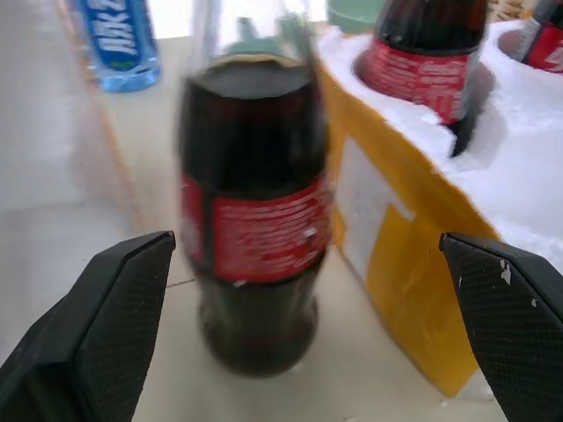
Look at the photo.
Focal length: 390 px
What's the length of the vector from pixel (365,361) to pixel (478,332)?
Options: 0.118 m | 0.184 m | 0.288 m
0.118 m
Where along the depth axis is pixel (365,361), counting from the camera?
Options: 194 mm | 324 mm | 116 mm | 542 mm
194 mm
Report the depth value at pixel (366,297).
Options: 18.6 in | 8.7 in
8.7 in
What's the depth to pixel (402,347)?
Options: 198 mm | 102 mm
198 mm
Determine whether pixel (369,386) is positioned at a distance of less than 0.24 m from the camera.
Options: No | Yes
Yes
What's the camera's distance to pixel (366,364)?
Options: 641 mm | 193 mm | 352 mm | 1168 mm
193 mm
